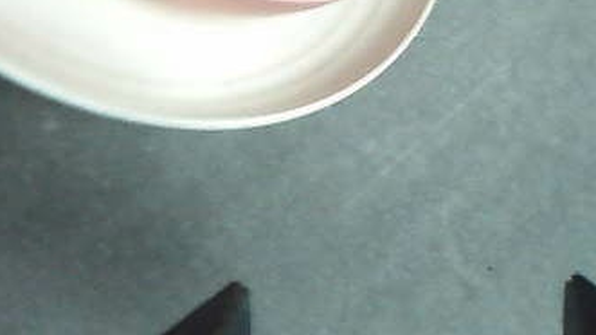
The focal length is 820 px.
Prompt: By how much should the gripper move forward to bring its tips level with the plate located at (92,44)? [cm]
Response: 18.3 centimetres

Prompt: The plate located at (92,44) sideways from the fingers: how far? [cm]
Response: Left 11.6 centimetres

